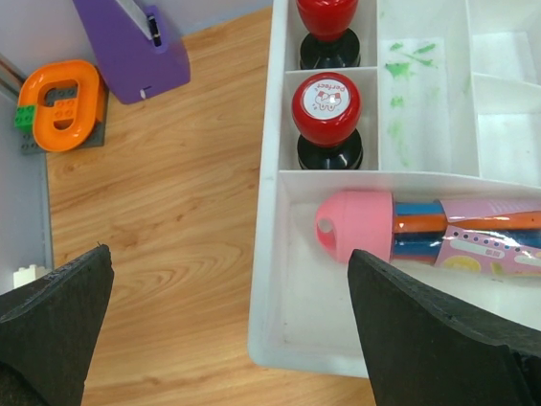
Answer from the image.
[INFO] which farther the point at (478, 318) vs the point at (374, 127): point at (374, 127)
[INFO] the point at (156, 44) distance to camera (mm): 511
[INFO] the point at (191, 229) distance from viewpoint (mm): 499
